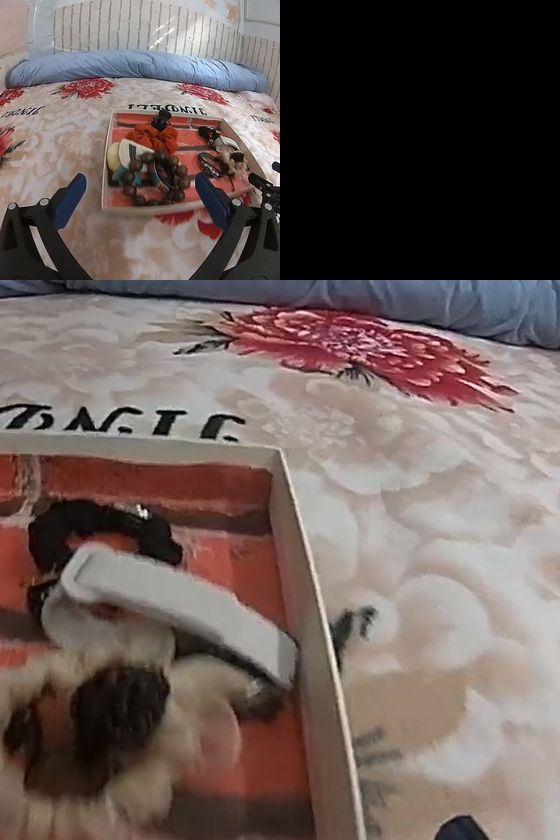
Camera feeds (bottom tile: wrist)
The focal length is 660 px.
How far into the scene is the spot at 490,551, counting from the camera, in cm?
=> It's roughly 31.1 cm from the lens.
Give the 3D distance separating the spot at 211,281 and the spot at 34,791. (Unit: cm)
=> That's roughly 61.3 cm.
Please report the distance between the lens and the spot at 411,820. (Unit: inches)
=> 7.5 in.
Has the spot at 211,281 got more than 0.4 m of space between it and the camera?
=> Yes
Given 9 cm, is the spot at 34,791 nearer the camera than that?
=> No
